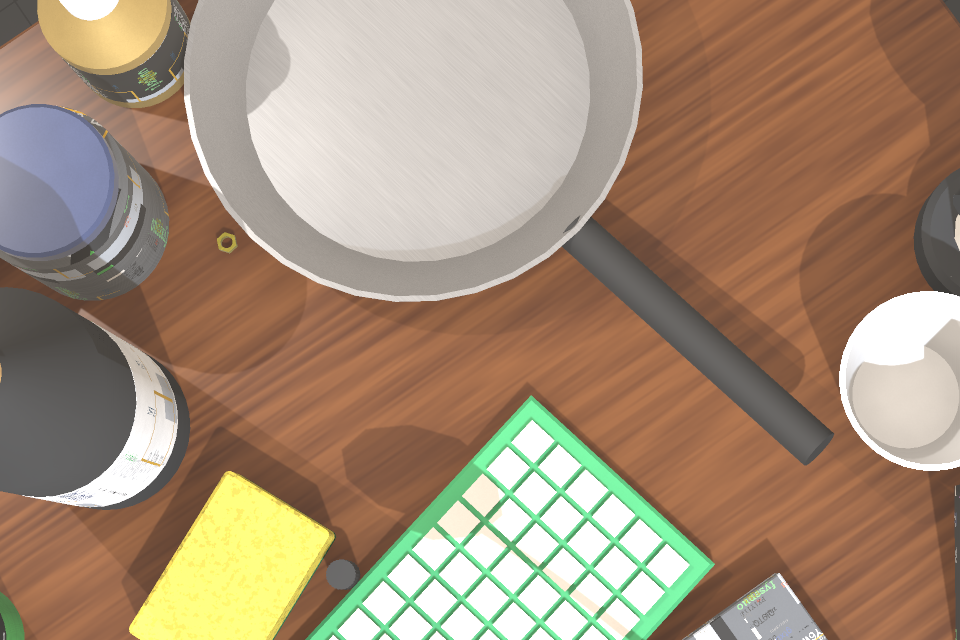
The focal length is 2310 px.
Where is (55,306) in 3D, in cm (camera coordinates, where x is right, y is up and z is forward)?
(-18.4, 0.6, 100.0)

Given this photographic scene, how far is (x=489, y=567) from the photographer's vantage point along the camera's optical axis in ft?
3.94

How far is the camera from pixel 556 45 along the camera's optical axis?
1.24 m

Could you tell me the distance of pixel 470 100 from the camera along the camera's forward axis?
4.071ft

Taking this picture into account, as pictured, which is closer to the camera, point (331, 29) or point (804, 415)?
point (804, 415)

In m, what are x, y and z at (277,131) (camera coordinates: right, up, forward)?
(-0.109, 0.102, 1.243)

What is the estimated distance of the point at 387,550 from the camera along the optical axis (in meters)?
1.22

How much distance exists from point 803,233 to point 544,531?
211 millimetres

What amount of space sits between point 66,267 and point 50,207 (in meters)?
0.03

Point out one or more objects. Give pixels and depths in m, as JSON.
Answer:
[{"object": "cap", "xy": [343, 574], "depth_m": 1.189}, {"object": "jar", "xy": [76, 204], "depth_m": 1.101}]

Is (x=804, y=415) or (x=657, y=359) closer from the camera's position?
(x=804, y=415)

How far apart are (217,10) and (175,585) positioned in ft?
0.99

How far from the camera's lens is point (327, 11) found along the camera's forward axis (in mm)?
1250

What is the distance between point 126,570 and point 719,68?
0.41 m

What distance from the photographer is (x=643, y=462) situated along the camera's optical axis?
121.8 centimetres

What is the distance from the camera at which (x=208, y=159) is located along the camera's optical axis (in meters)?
1.20

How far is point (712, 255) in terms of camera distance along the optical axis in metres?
1.23

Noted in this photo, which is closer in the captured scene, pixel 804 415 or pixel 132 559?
pixel 804 415
